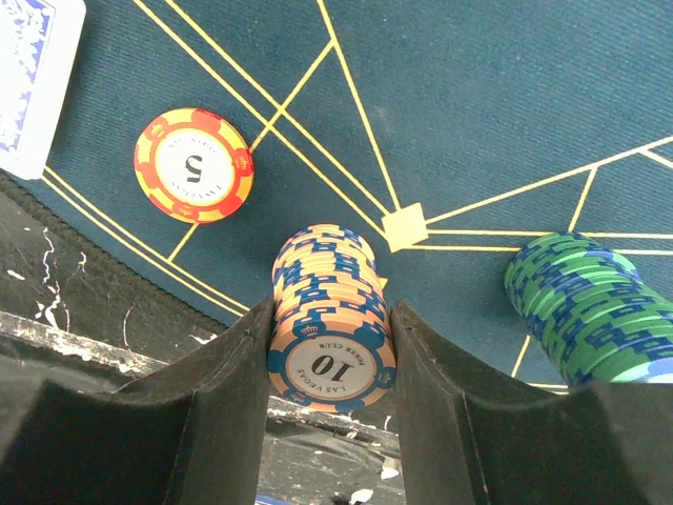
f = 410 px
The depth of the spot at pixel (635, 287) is 128 mm.
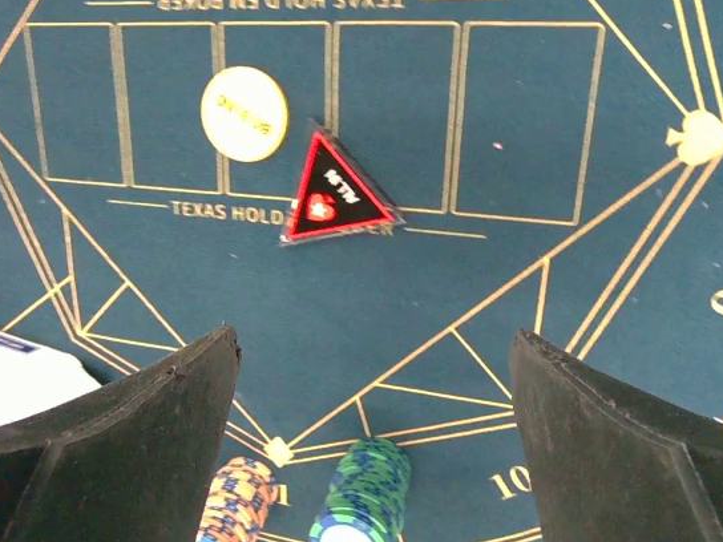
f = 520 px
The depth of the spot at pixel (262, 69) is 269 mm.
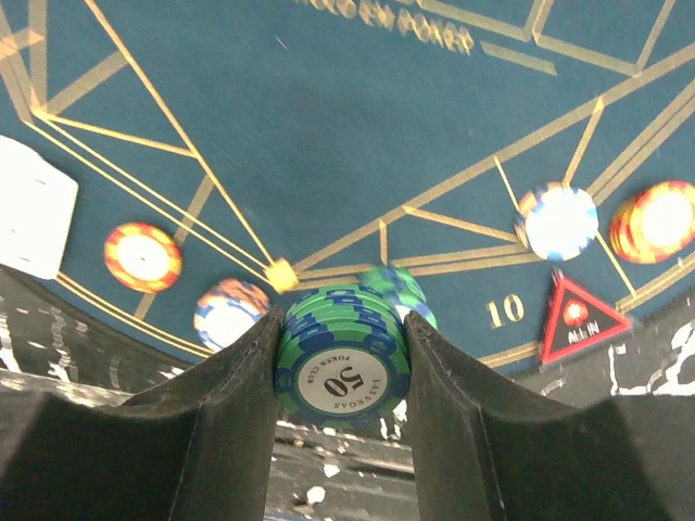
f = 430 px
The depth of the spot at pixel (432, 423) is 98 mm.
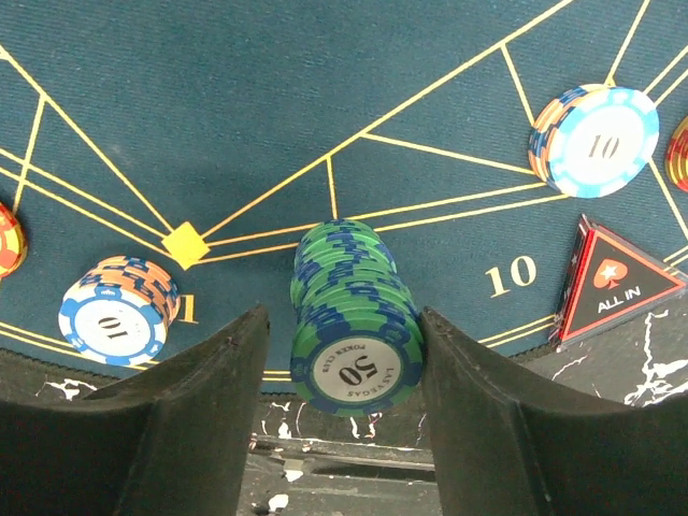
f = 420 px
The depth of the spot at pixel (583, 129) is 148 mm.
